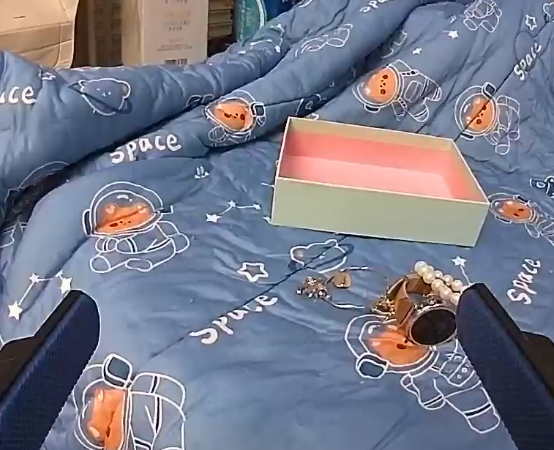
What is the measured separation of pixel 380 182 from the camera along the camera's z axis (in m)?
0.499

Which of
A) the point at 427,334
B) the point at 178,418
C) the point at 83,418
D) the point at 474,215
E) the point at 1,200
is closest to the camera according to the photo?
the point at 178,418

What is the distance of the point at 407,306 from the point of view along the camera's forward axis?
307 mm

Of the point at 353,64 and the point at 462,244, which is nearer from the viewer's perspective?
the point at 462,244

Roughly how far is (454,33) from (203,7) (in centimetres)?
41.6

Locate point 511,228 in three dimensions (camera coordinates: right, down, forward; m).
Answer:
(0.249, 0.010, 0.435)

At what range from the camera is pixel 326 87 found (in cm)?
55.3

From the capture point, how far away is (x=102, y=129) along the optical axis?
40.2cm

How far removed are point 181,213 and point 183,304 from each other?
0.111 meters

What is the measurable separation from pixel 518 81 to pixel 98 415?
627 millimetres

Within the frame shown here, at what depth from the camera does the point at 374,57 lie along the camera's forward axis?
2.041 ft

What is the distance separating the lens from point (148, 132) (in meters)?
0.462

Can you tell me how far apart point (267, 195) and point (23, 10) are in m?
1.122

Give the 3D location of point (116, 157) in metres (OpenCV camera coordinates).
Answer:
(-0.158, -0.063, 0.419)

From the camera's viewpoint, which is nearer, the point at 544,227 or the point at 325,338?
the point at 325,338

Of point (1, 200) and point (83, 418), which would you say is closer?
point (83, 418)

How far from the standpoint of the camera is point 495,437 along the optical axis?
0.734 feet

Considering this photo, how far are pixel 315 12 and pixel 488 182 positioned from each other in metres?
0.358

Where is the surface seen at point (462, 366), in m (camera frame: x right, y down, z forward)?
(0.125, 0.100, 0.279)

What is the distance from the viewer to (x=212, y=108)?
505mm

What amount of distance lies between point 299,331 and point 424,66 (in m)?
0.402

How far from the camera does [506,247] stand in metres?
0.406

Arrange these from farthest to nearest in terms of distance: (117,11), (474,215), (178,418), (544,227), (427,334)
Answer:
(117,11) → (544,227) → (474,215) → (427,334) → (178,418)
